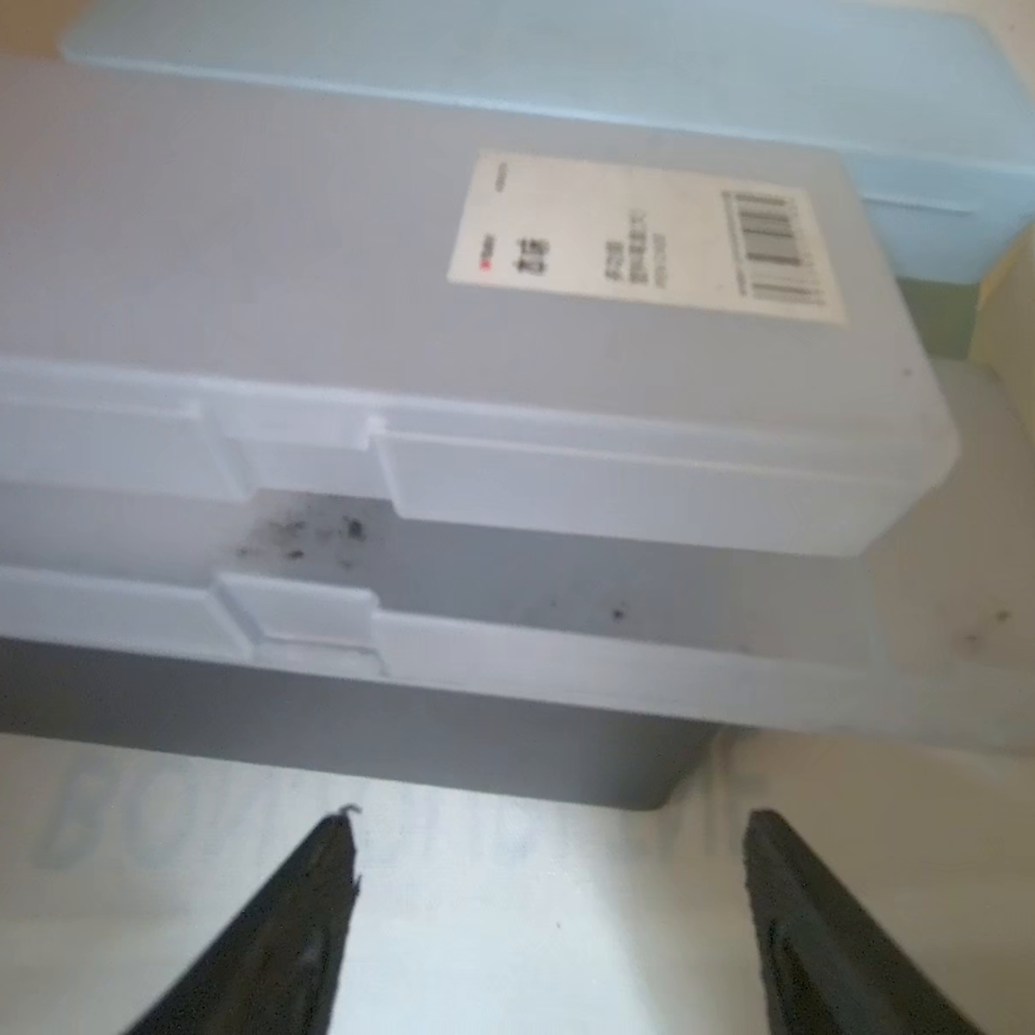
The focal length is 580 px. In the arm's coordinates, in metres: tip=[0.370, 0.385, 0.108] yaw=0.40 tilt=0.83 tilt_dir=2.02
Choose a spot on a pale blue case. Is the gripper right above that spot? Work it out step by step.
Pale blue case: at (630, 80)
Spot straight below the gripper: (569, 805)
Gap right in the picture ≈ 0.017 m
Gap up in the picture ≈ 0.134 m
Picture right, in the arm's axes = (cos(yaw), sin(yaw)) = (cos(0.40), sin(0.40)) = (0.921, 0.389)
Picture up, in the arm's axes = (-sin(yaw), cos(yaw)) = (-0.389, 0.921)
Move = gap right × picture right + gap up × picture up = 0.017 × (0.921, 0.389) + 0.134 × (-0.389, 0.921) = (-0.036, 0.130) m
Target = tip + move = (0.370, 0.385) + (-0.036, 0.130) = (0.334, 0.515) m
Distance to move = √((-0.036)² + 0.130²) = 0.135 m
Lined up (within 0.02 m)? 0.135 ≥ 0.02, so no
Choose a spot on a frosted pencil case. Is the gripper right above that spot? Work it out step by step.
Frosted pencil case: at (318, 296)
Spot straight below the gripper: (569, 805)
Gap right in the picture ≈ -0.032 m
Gap up in the picture ≈ 0.070 m
Picture right, in the arm's axes = (cos(yaw), sin(yaw)) = (cos(0.40), sin(0.40)) = (0.921, 0.389)
Picture up, in the arm's axes = (-sin(yaw), cos(yaw)) = (-0.389, 0.921)
Move = gap right × picture right + gap up × picture up = -0.032 × (0.921, 0.389) + 0.070 × (-0.389, 0.921) = (-0.057, 0.052) m
Target = tip + move = (0.370, 0.385) + (-0.057, 0.052) = (0.313, 0.437) m
Distance to move = √((-0.057)² + 0.052²) = 0.077 m
Lined up (within 0.02 m)? 0.077 ≥ 0.02, so no
